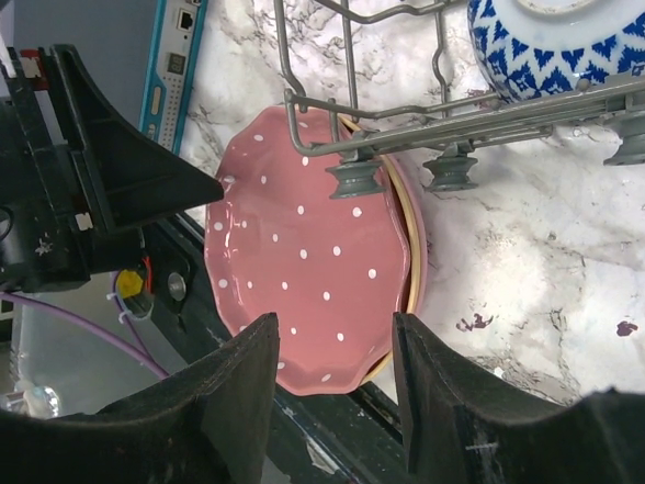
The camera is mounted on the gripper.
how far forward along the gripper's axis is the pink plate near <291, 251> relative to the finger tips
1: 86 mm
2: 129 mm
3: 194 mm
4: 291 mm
2

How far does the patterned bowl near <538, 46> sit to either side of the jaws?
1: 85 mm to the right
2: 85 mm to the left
1

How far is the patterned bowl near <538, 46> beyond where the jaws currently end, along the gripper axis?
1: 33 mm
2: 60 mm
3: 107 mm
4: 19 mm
3

